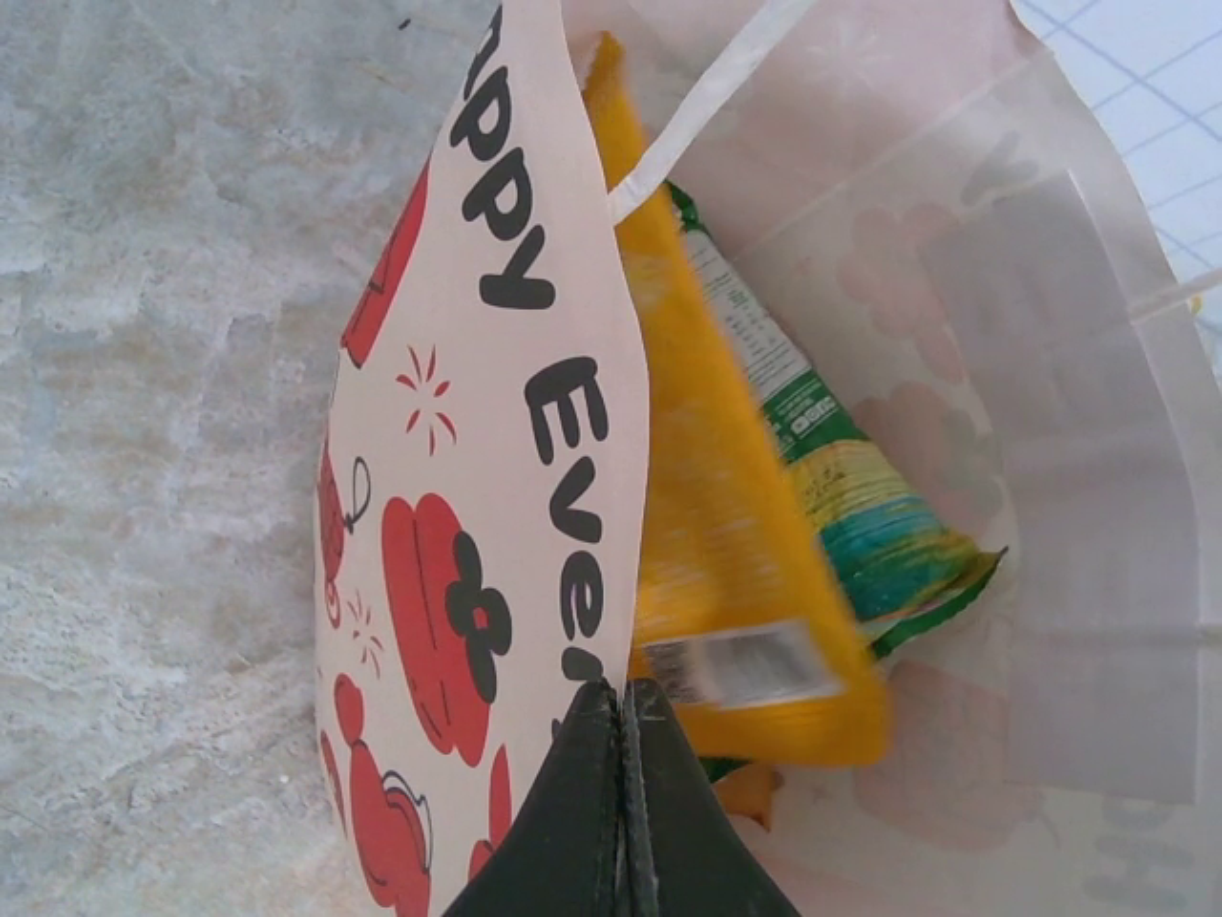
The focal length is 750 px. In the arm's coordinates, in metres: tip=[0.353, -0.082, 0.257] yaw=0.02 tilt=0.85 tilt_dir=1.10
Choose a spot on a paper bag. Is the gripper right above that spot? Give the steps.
Paper bag: pixel (487, 574)
Going straight down, the gripper lands at: (526, 704)
Offset right in the picture ~ -0.005 m
Offset up in the picture ~ 0.022 m
Picture right, in the arm's axes = (cos(yaw), sin(yaw)) = (cos(0.02), sin(0.02)) = (1.000, 0.020)
Picture up, in the arm's axes = (-sin(yaw), cos(yaw)) = (-0.020, 1.000)
Move = offset right * picture right + offset up * picture up = -0.005 * (1.000, 0.020) + 0.022 * (-0.020, 1.000) = (-0.005, 0.022) m
New position = tip + move = (0.353, -0.082) + (-0.005, 0.022) = (0.348, -0.060) m
Length of the move = sqrt((-0.005)**2 + 0.022**2) = 0.023 m
Lined up (within 0.02 m)? 0.023 >= 0.02, so no
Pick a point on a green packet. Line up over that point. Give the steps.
Green packet: pixel (860, 507)
Going straight down, the gripper lands at: (526, 704)
Offset right in the picture ~ 0.112 m
Offset up in the picture ~ 0.047 m
Picture right, in the arm's axes = (cos(yaw), sin(yaw)) = (cos(0.02), sin(0.02)) = (1.000, 0.020)
Picture up, in the arm's axes = (-sin(yaw), cos(yaw)) = (-0.020, 1.000)
Move = offset right * picture right + offset up * picture up = 0.112 * (1.000, 0.020) + 0.047 * (-0.020, 1.000) = (0.111, 0.049) m
New position = tip + move = (0.353, -0.082) + (0.111, 0.049) = (0.464, -0.033) m
Length of the move = sqrt(0.111**2 + 0.049**2) = 0.121 m
Lined up to begin with (within 0.02 m)? 0.121 >= 0.02, so no
